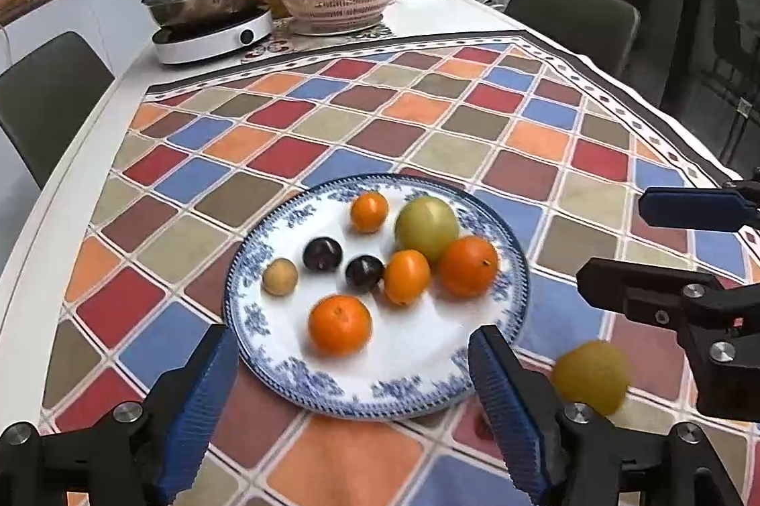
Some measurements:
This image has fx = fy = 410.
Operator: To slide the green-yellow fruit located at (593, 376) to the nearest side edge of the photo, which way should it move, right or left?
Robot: right
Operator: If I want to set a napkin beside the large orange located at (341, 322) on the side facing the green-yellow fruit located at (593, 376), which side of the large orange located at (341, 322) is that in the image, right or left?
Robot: right
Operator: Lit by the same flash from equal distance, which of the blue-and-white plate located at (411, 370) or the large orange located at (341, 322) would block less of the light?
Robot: the large orange
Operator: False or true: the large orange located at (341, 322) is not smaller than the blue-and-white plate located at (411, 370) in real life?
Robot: false
